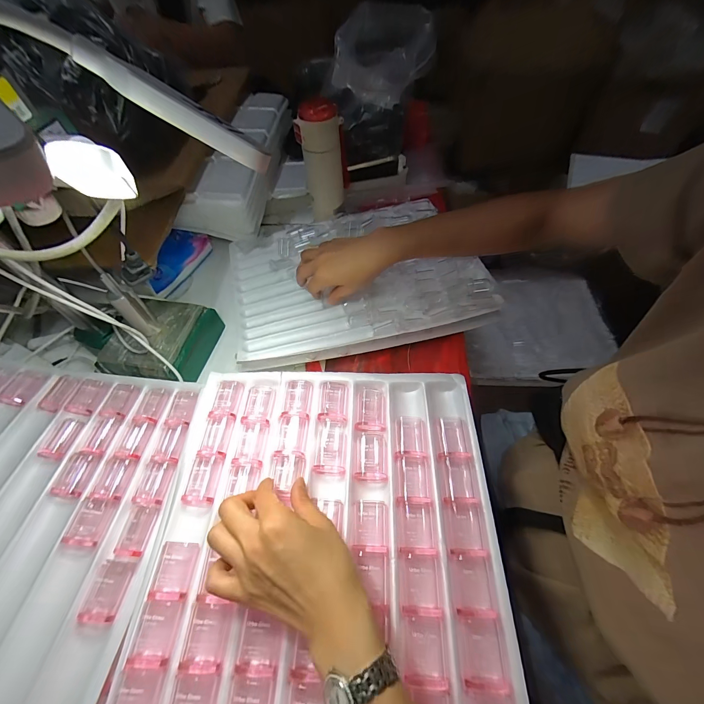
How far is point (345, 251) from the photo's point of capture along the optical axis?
1.320ft

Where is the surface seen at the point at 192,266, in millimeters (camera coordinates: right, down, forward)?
(-285, -153, 576)

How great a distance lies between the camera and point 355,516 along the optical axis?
0.30 metres

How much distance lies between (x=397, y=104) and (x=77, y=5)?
1.624ft

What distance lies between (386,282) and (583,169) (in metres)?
0.97

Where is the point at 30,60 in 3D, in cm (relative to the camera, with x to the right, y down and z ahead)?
(-42.8, -38.8, 42.9)

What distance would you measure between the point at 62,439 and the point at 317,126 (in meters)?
0.54

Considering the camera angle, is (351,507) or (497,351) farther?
(497,351)

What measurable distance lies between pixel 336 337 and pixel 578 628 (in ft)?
1.26

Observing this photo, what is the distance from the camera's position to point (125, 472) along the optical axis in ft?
1.17

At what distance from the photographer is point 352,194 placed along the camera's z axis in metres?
0.66

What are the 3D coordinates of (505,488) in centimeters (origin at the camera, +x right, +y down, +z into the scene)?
(18.0, 16.0, 38.0)

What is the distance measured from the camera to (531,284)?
866mm

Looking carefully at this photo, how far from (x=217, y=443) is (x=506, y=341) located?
0.72 metres

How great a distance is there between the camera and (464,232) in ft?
1.22

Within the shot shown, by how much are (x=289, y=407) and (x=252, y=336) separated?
0.15m

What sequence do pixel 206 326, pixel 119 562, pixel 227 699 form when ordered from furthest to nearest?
pixel 206 326 > pixel 119 562 > pixel 227 699

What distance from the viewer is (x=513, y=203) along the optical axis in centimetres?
36.9

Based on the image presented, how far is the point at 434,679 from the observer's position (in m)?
0.23

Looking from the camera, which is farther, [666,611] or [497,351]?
[497,351]

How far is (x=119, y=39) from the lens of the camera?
0.46 meters

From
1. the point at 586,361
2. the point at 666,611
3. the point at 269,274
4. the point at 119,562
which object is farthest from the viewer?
the point at 586,361
